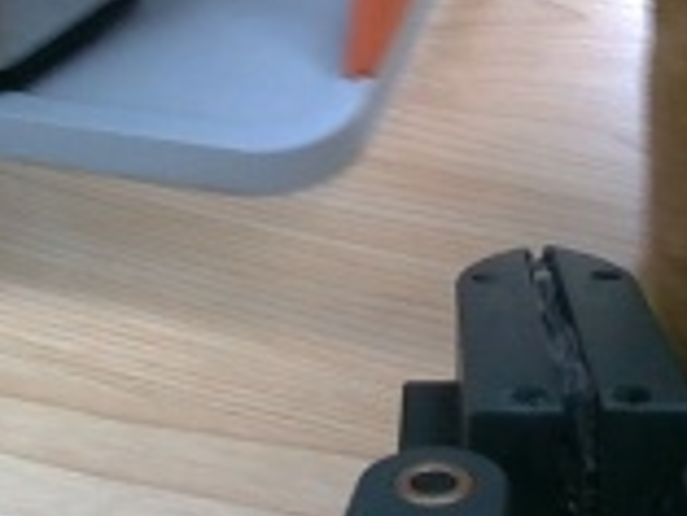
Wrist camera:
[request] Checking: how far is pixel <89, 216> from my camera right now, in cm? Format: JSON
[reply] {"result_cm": 21.6}
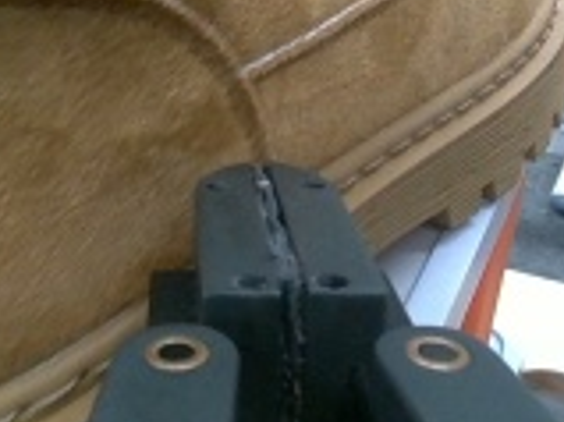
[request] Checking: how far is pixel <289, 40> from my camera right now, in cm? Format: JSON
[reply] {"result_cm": 14.2}
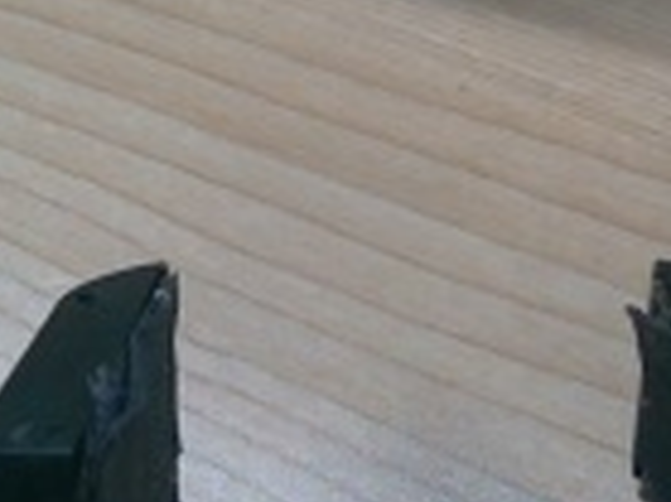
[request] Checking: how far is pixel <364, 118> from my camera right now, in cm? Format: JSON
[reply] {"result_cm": 17.2}
